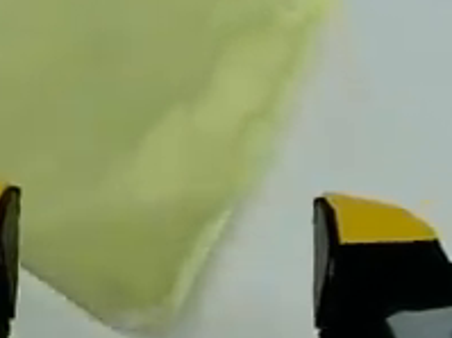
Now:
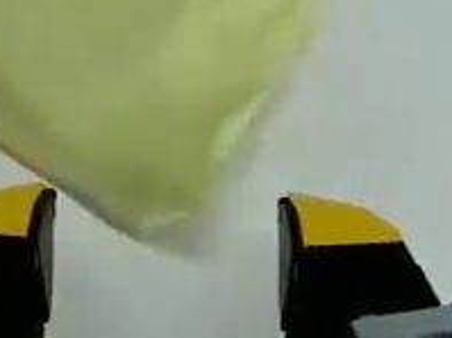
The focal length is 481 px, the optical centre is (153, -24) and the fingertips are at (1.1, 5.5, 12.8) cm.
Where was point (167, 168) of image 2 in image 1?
[142, 272]
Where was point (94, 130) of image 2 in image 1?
[73, 231]
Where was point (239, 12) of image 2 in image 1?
[217, 111]
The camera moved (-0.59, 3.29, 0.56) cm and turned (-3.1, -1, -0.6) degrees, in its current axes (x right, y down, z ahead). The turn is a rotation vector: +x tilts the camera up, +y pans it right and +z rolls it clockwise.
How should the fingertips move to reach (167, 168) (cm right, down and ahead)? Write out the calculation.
Match in image 1: (142, 272)
Lens distortion: too large to triangulate
Depth ≈ 14.7 cm
Right of the camera ≈ 0.5 cm
Down from the camera ≈ 6.2 cm
From the fingertips = (right, down, depth) - fingertips = (0.5, 6.2, 14.7) - (1.1, 5.5, 12.8) = (-0.6, 0.7, 1.9) cm
Between the fingers? no
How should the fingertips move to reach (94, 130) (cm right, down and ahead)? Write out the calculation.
Match in image 1: (73, 231)
Lens distortion: too large to triangulate
Depth ≈ 16.0 cm
Right of the camera ≈ -2.0 cm
Down from the camera ≈ 5.4 cm
From the fingertips = (right, down, depth) - fingertips = (-2.0, 5.4, 16.0) - (1.1, 5.5, 12.8) = (-3.1, -0.1, 3.2) cm
Between the fingers? no
